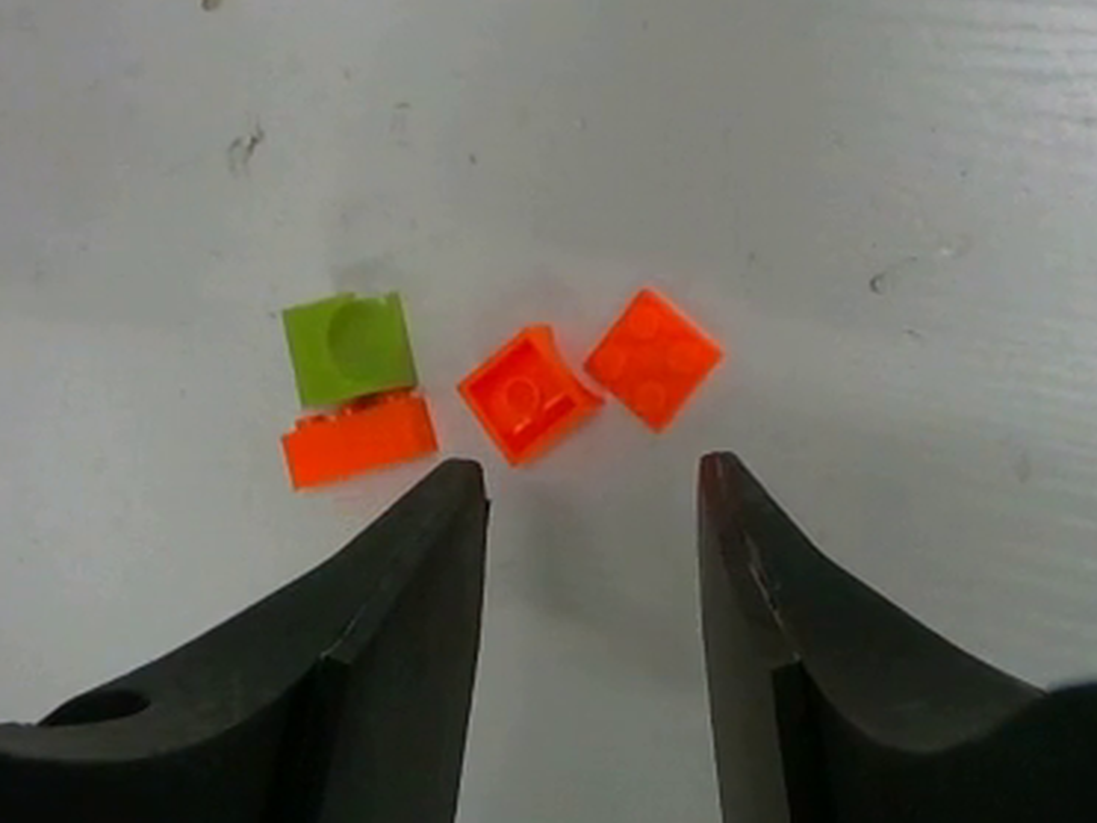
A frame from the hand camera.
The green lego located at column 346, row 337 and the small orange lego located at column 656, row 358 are 1.9 inches apart.
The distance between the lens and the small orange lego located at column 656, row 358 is 7.0 inches.
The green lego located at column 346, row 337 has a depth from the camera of 7.2 inches.
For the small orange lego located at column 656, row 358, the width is 0.6 inches.
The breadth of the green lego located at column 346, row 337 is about 0.7 inches.
